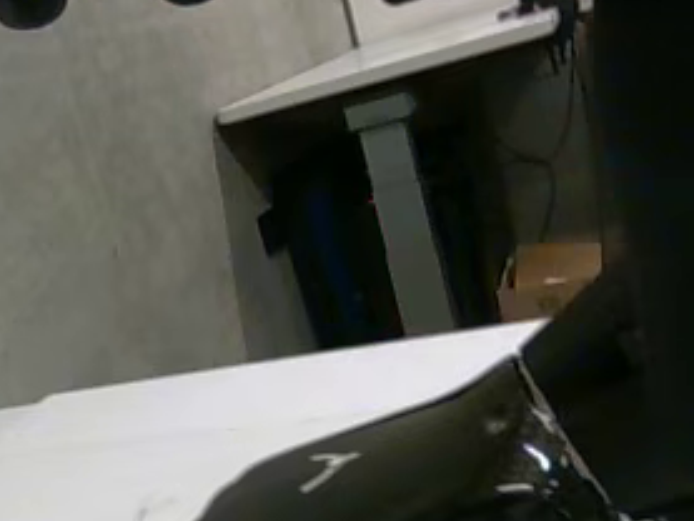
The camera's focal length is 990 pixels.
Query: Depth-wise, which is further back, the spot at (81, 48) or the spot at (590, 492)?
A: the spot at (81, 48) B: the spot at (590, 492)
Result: A
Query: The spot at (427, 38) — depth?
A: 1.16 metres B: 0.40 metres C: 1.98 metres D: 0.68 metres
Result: C
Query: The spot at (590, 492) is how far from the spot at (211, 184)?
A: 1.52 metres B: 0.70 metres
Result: A
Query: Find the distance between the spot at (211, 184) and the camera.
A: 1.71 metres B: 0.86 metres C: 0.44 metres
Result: A
